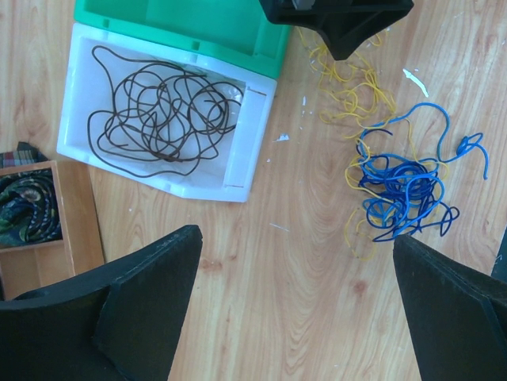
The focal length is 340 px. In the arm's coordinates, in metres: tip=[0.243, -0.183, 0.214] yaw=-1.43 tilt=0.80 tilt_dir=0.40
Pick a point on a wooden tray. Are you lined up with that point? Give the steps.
Wooden tray: pixel (38, 265)
Where the gripper would land if lowered straight down: (350, 192)
Offset right in the picture ~ -0.379 m
Offset up in the picture ~ -0.104 m
Picture right, in the arm's axes = (cos(yaw), sin(yaw)) = (cos(-1.43), sin(-1.43)) = (0.140, -0.990)
Picture up, in the arm's axes = (-sin(yaw), cos(yaw)) = (0.990, 0.140)
Move = offset right * picture right + offset up * picture up = -0.379 * (0.140, -0.990) + (-0.104) * (0.990, 0.140) = (-0.156, 0.361) m
New position = tip + move = (0.243, -0.183) + (-0.156, 0.361) = (0.087, 0.178) m
Length of the move = sqrt((-0.156)**2 + 0.361**2) = 0.393 m
Lined up (within 0.02 m)? 0.393 >= 0.02, so no
